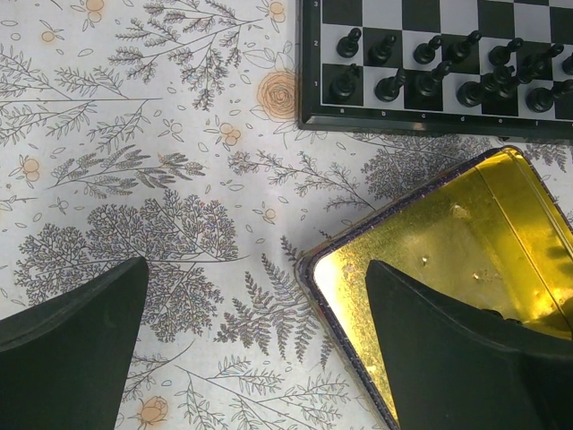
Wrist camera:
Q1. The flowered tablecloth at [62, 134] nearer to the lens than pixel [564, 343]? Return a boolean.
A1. False

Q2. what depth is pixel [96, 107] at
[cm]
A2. Roughly 27.4 centimetres.

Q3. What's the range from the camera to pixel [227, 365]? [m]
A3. Roughly 0.271 metres.

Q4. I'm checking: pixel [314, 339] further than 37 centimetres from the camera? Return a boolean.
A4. False

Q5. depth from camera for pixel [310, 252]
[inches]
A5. Roughly 11.0 inches.

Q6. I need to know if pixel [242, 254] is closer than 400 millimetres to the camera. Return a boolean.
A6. True

